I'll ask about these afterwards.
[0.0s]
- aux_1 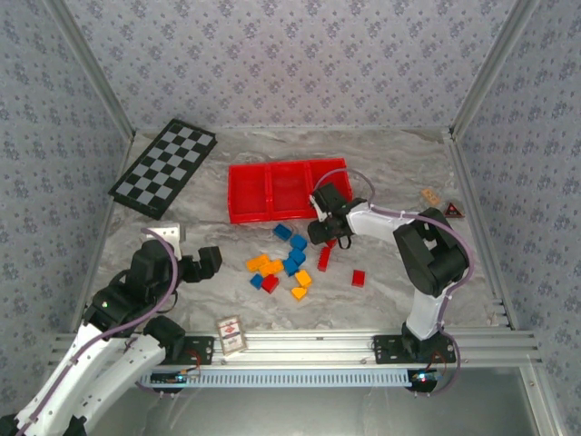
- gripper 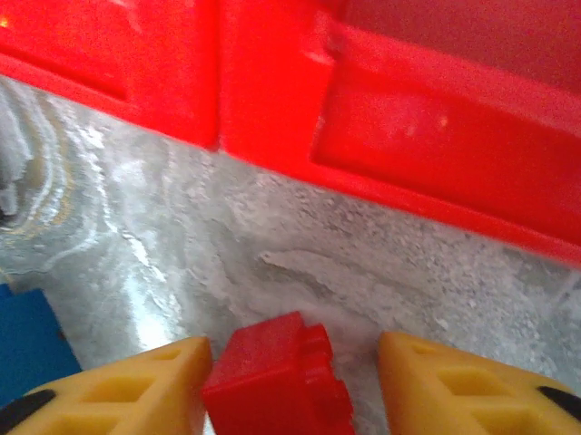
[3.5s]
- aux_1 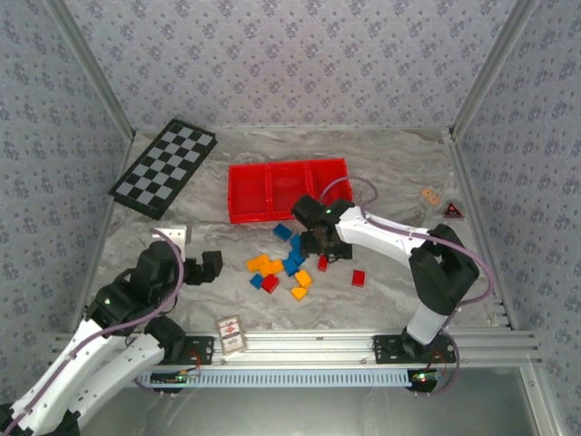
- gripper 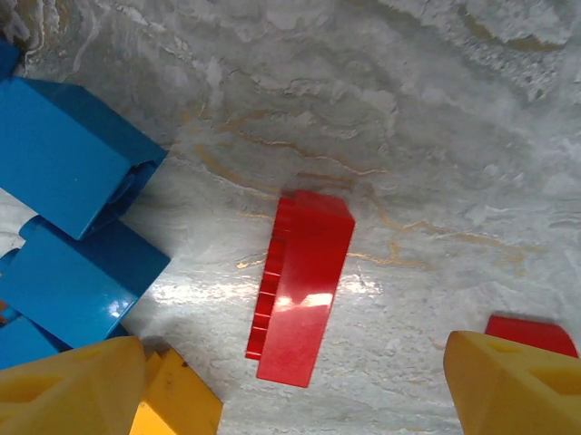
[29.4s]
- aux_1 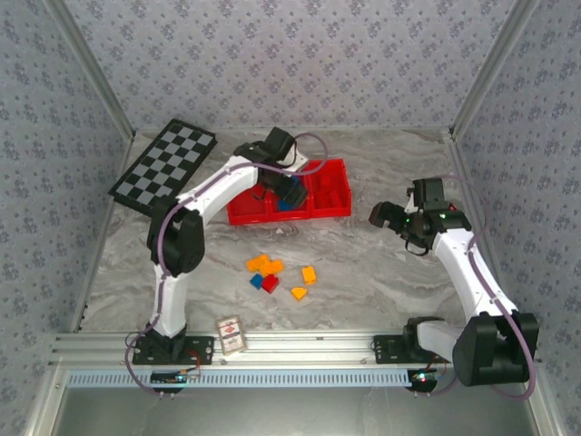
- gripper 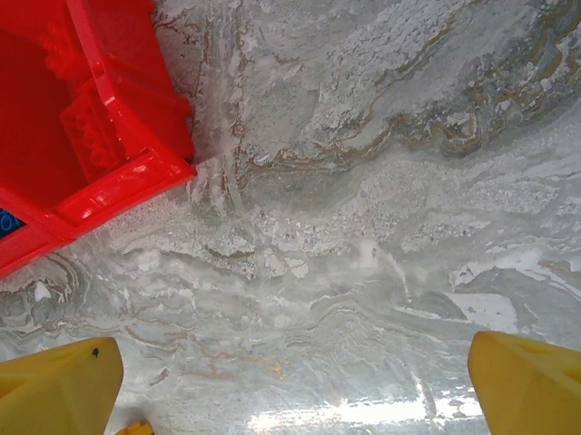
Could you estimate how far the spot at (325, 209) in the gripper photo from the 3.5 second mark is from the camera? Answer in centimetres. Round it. 11
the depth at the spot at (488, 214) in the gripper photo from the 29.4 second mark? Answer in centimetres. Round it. 19
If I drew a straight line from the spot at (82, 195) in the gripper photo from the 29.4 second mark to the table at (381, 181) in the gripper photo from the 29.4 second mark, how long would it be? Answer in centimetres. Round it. 20
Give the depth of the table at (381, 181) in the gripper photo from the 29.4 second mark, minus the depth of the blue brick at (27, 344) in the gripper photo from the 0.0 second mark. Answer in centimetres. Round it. 12
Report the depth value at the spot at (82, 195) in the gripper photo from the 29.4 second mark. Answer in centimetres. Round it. 24
